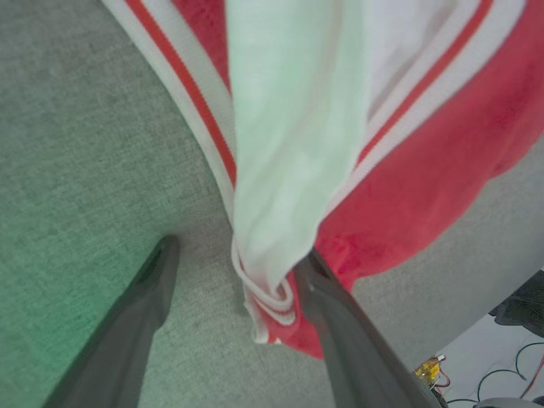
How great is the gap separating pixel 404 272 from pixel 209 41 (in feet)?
0.469

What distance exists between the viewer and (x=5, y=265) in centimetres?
7.3

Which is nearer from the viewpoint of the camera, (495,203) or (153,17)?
(153,17)

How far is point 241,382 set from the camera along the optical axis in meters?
0.130

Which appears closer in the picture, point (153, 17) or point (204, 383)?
point (153, 17)

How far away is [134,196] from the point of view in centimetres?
8.3

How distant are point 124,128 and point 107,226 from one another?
0.031 m

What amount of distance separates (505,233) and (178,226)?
20.9 cm

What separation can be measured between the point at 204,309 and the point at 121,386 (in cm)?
5.2

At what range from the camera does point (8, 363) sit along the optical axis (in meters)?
0.082

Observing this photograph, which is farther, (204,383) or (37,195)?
(204,383)

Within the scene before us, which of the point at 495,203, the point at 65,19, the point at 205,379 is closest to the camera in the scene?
the point at 65,19

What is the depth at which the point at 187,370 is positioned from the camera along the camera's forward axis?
11.3 cm

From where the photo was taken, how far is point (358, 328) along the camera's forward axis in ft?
0.224

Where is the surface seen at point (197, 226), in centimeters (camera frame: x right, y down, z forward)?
(-2.6, 0.8, 9.4)

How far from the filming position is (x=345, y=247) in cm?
11.7

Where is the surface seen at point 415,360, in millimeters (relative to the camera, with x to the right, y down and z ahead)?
(97, 107, 202)

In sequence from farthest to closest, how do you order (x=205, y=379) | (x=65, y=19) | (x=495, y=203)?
(x=495, y=203)
(x=205, y=379)
(x=65, y=19)

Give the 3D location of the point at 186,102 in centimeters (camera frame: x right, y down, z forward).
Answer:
(-2.4, -2.9, 7.6)

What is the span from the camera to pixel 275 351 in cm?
13.2

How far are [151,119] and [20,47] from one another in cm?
3.7

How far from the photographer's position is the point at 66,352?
8.9 centimetres
